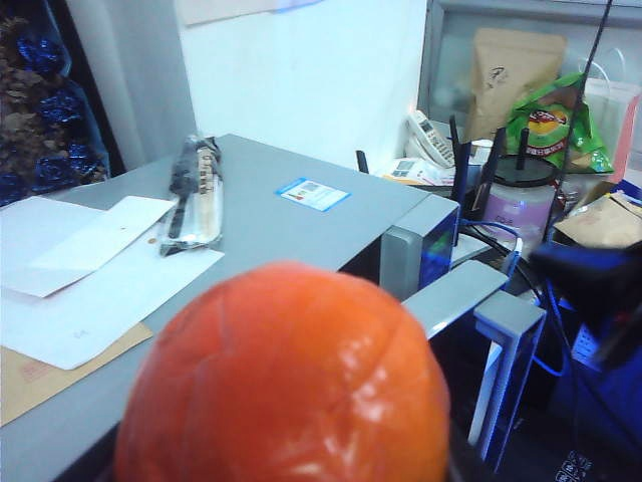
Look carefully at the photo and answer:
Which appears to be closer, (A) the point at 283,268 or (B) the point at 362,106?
(A) the point at 283,268

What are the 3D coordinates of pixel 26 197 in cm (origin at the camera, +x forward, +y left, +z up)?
(54.0, 35.8, 5.3)

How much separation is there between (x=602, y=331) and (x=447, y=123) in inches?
39.97

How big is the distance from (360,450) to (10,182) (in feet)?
2.010

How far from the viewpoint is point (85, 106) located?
0.591 m

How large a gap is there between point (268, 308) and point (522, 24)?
1.135 metres

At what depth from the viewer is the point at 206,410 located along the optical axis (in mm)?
78

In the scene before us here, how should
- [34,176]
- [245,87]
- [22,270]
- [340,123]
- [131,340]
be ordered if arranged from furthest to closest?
[340,123]
[245,87]
[34,176]
[22,270]
[131,340]

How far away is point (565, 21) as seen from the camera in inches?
37.22

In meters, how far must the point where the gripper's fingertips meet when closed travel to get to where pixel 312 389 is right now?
0.022

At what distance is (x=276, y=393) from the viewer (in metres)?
0.077

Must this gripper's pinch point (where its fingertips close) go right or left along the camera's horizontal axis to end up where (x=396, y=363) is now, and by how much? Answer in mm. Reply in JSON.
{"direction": "right", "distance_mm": 22}

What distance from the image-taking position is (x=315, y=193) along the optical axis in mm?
448

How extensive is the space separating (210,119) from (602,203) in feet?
2.167

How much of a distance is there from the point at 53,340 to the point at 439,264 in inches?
12.85

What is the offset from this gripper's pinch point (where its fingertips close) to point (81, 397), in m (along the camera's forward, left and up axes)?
(0.155, 0.126, -0.047)

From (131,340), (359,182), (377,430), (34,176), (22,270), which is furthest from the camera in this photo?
(34,176)

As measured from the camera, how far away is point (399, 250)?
397mm

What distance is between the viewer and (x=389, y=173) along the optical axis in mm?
1016

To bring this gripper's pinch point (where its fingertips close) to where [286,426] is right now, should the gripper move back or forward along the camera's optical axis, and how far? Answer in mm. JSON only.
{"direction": "back", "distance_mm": 20}

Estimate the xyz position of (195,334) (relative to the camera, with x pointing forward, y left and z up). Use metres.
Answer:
(0.089, 0.026, -0.018)

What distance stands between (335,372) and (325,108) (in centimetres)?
81.7

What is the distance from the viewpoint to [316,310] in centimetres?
8.8

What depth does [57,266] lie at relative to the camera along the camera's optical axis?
342 millimetres

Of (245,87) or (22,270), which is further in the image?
(245,87)

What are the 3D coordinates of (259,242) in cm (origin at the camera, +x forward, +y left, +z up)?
(37.6, 5.8, 0.0)

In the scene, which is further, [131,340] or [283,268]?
[131,340]
